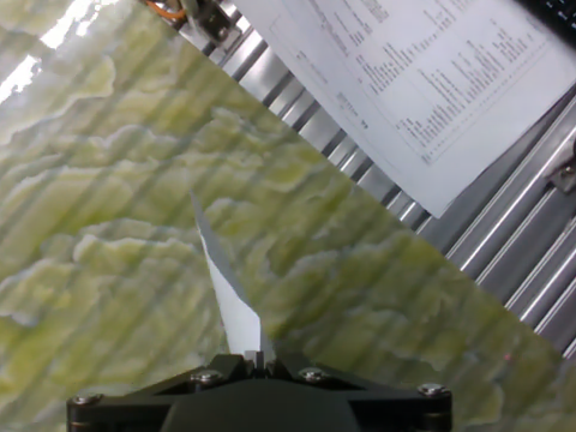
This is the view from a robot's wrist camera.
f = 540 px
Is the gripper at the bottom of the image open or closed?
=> The gripper appears to be closed.
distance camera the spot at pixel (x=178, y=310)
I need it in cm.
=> 53.7
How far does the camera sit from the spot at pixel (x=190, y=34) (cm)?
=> 54.3
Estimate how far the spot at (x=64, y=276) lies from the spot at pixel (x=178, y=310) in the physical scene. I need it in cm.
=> 11.7
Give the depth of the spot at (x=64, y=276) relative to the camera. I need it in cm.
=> 53.1
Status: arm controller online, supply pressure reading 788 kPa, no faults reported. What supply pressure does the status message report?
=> The reported supply pressure is 788 kPa.
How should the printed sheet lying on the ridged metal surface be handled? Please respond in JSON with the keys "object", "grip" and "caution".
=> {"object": "printed sheet", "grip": "pinch gently at an edge", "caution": "avoid creasing or tearing the paper"}
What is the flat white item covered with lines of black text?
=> A printed sheet of paper.
